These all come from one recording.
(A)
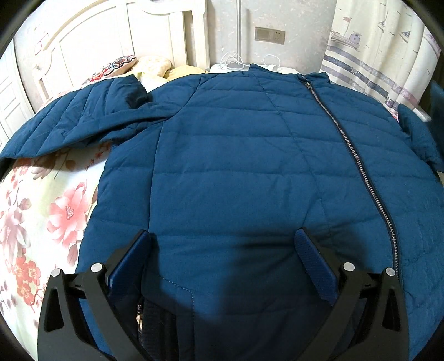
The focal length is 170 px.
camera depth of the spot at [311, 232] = 0.106 meters.
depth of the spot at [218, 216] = 0.112 meters.
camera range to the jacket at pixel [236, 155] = 0.144 meters.
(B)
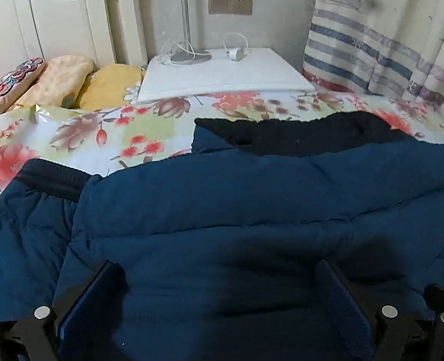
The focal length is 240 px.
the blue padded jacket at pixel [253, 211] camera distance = 0.112 meters.
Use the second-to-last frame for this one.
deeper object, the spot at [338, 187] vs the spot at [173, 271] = The spot at [338, 187].
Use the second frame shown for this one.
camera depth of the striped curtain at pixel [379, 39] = 0.488 meters.
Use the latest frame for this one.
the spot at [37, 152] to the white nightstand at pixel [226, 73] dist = 0.604 meters.
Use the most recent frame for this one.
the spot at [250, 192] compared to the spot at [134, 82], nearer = The spot at [250, 192].
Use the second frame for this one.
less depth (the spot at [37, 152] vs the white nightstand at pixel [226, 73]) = The spot at [37, 152].
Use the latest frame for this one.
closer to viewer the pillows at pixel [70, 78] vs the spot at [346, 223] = The spot at [346, 223].
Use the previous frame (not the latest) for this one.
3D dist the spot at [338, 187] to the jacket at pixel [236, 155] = 0.094 meters.
